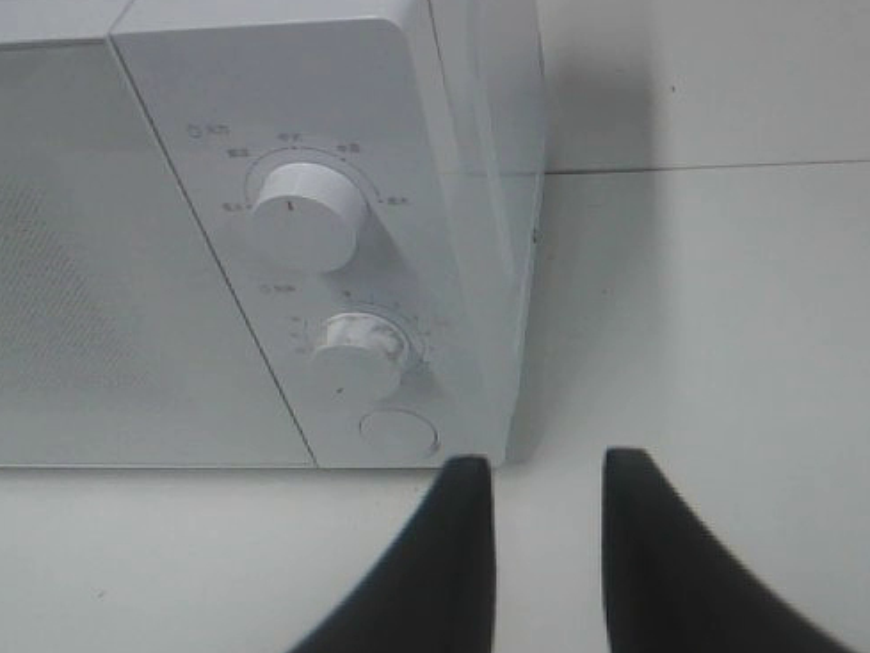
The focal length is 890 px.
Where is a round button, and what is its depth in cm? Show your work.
Location: (310, 210)
Edge pixels: (255, 201), (357, 231)
Apparent span = sqrt((357 - 255)**2 + (231 - 201)**2) = 106 px
Actual span ~ 3.3 cm
Distance from the camera = focal length * actual span / apparent span = 890 * 3.3 / 106 = 27.7 cm
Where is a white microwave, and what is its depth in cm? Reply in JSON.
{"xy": [255, 125], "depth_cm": 28.1}
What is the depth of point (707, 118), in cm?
61.8
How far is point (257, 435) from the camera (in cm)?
40.7
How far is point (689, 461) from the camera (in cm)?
42.8
